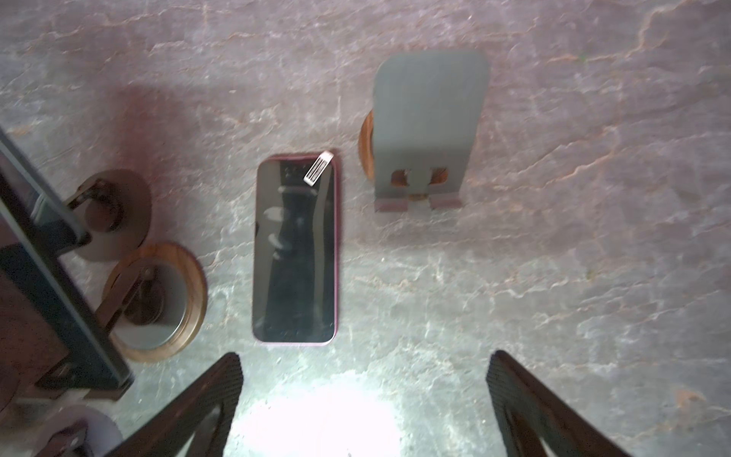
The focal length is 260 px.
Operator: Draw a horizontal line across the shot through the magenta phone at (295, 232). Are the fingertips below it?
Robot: yes
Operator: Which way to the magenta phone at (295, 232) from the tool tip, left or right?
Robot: left
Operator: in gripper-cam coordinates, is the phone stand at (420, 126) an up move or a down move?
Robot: up
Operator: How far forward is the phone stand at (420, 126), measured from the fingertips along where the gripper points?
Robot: 11.3 centimeters
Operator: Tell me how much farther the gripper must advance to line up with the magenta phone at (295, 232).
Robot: 12.9 centimeters
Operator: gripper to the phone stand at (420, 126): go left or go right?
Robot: right
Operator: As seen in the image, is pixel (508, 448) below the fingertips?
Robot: yes
